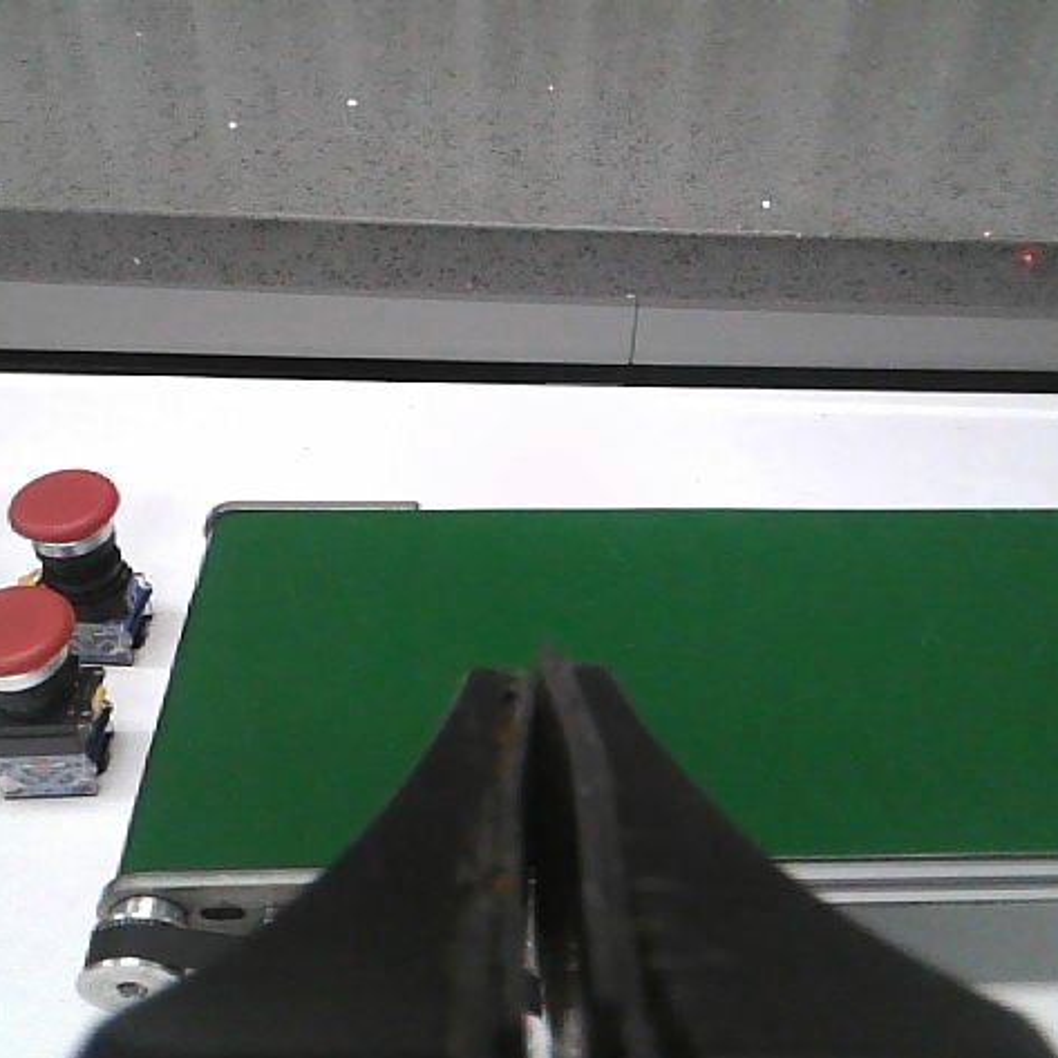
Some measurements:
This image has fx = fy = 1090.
range to the red button at (63, 504) ... 40 cm
width of the red button at (63, 504) ... 4 cm
